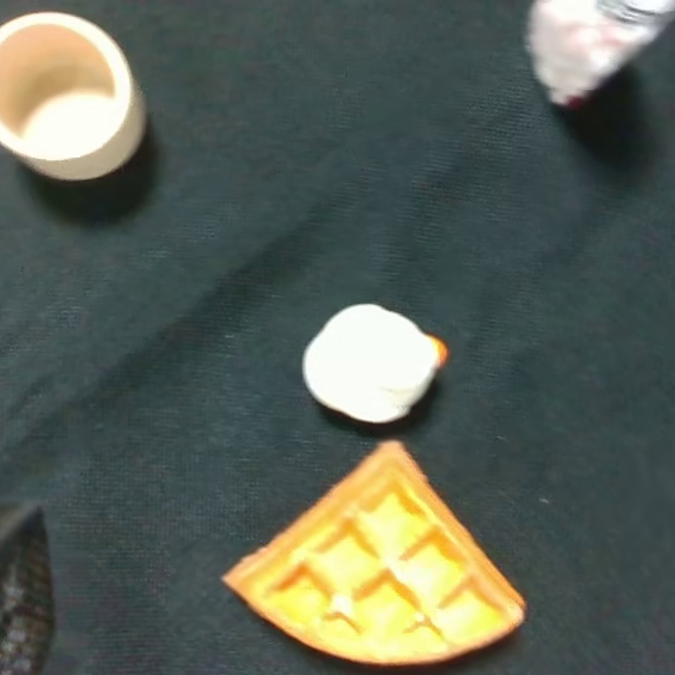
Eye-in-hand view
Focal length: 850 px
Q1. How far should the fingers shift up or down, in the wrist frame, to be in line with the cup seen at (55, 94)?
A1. up: 1.2in

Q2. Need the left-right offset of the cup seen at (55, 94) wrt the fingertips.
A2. left: 4.6in

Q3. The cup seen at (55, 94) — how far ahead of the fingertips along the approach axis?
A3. roughly 10.7in

